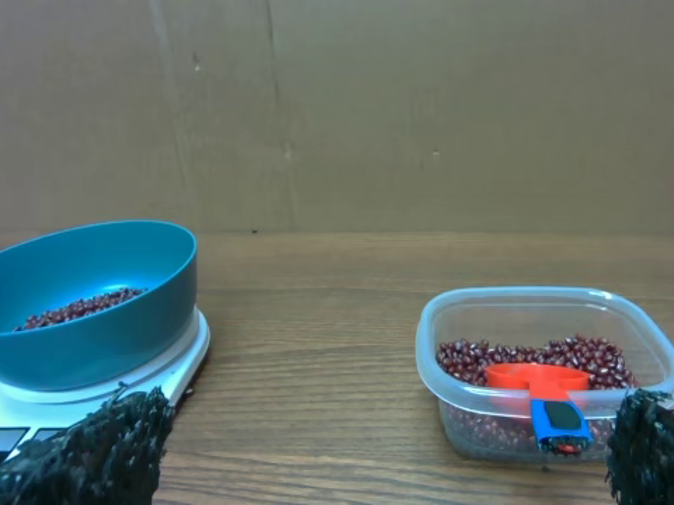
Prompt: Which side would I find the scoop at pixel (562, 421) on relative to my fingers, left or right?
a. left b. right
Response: b

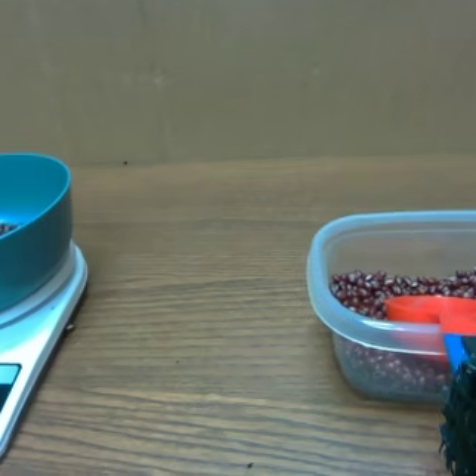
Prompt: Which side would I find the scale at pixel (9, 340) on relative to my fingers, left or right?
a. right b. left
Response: b

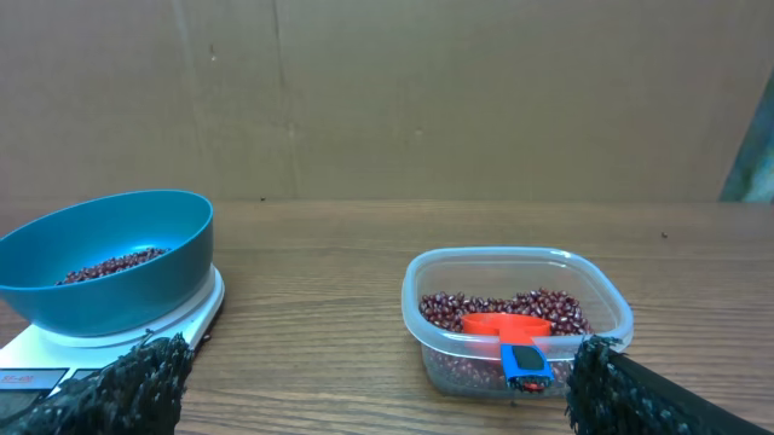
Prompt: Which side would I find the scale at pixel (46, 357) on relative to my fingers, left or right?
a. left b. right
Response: a

